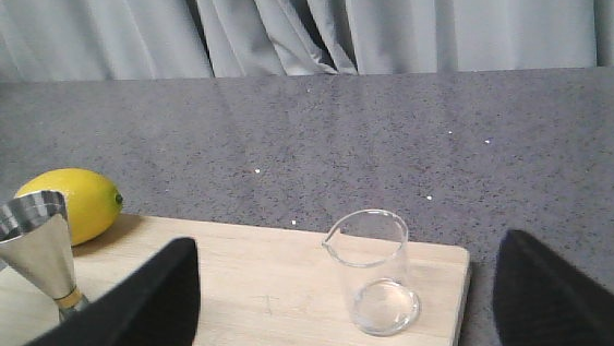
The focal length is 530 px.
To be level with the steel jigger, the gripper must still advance 16.4 cm.
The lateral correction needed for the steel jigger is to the left.
